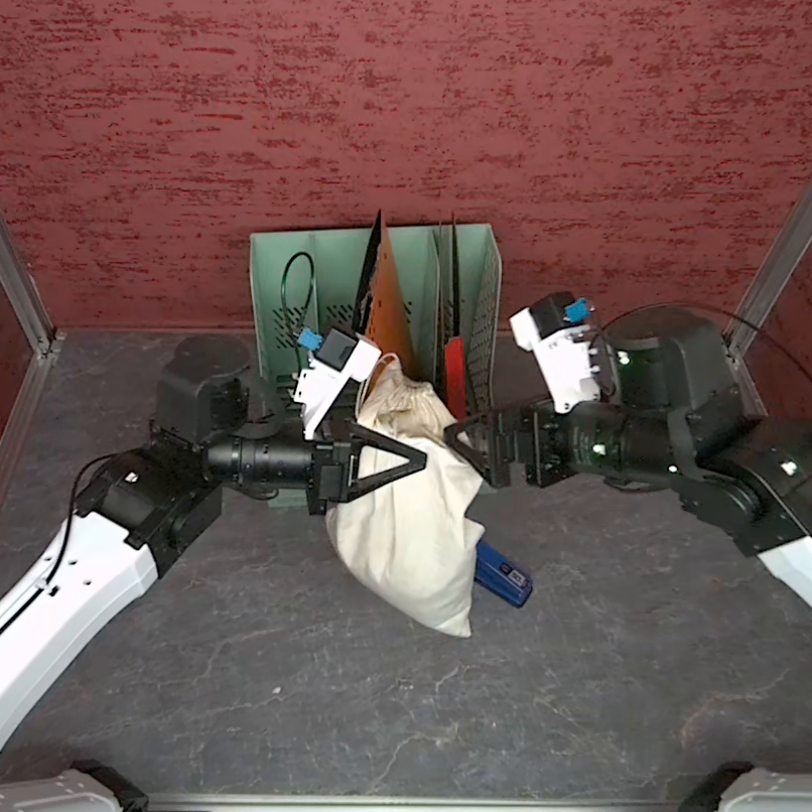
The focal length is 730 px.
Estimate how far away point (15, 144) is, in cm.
100.4
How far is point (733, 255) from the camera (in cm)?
114.8
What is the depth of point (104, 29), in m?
0.88
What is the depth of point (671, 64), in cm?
91.2
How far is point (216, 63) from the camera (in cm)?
90.9
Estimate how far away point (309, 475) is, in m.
0.59
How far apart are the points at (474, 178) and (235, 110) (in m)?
0.34
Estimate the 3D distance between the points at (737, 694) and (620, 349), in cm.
60.6
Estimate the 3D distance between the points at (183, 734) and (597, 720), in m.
0.48
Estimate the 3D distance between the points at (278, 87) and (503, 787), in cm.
87.6
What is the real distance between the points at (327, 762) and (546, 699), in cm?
26.5
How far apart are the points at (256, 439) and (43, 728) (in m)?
0.51
